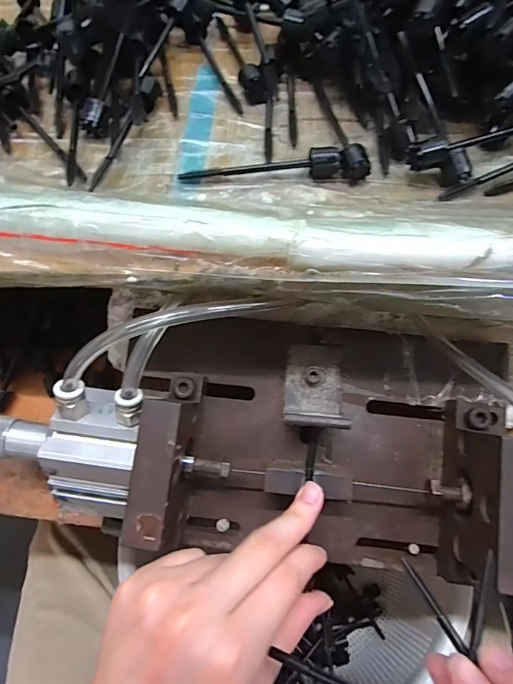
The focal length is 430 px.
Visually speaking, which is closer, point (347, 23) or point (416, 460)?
point (347, 23)

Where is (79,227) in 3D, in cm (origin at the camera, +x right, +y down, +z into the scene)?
(-8.5, -5.5, 20.6)

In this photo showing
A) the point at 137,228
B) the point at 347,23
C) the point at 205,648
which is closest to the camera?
the point at 205,648

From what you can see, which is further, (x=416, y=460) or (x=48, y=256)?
(x=416, y=460)

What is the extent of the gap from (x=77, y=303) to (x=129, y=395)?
152 mm

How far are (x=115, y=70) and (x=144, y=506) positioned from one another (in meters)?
0.25

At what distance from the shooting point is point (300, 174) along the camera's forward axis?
241 mm

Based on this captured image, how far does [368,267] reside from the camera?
0.667ft

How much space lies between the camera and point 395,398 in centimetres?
27.6

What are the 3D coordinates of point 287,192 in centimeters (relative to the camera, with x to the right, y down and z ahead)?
(1.7, -8.1, 23.1)

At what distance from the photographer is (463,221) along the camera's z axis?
0.685 ft

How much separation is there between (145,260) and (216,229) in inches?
1.56

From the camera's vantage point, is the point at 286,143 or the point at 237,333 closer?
the point at 286,143

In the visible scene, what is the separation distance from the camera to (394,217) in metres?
0.21

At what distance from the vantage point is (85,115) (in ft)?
0.79

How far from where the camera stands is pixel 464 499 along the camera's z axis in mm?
232

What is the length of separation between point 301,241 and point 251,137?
0.10 metres

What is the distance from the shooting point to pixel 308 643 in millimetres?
460

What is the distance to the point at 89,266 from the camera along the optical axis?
0.21m

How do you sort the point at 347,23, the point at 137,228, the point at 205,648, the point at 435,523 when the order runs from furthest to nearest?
1. the point at 435,523
2. the point at 347,23
3. the point at 137,228
4. the point at 205,648

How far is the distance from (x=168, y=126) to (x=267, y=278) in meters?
0.12

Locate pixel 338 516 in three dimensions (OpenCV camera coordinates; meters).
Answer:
(0.051, 0.110, 0.269)

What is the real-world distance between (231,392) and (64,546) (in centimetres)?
31.3
